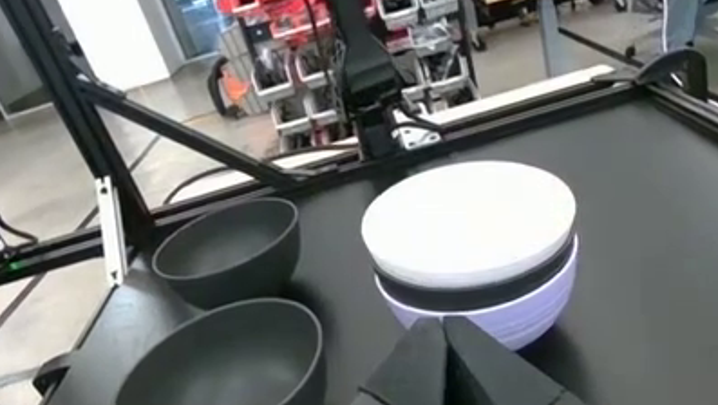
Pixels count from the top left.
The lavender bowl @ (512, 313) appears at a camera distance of 0.36 m.
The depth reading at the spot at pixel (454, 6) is 2.29 m.
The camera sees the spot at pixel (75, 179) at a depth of 3.88 m.
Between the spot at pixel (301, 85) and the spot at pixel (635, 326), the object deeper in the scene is the spot at pixel (301, 85).
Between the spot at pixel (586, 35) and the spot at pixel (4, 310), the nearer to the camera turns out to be the spot at pixel (4, 310).
